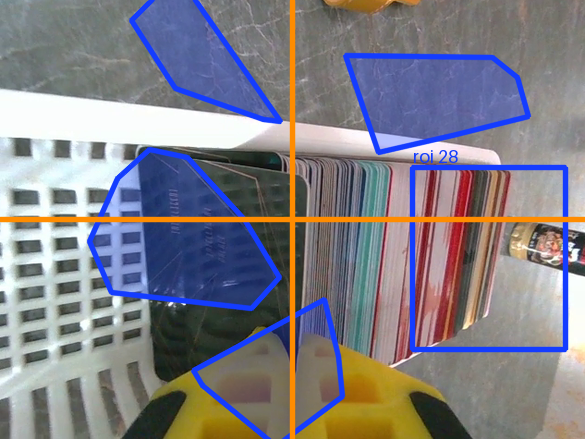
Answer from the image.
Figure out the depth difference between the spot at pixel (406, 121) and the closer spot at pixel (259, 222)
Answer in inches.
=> around 4.5 inches
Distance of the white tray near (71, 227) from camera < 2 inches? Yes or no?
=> no
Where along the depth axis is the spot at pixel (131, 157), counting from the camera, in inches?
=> around 4.7 inches
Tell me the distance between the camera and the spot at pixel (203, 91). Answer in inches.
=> around 5.2 inches
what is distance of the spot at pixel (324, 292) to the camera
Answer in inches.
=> around 4.6 inches
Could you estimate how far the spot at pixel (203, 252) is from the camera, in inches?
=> around 4.2 inches
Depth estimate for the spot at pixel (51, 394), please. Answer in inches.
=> around 4.8 inches
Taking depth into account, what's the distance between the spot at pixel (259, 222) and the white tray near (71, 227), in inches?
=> around 2.6 inches
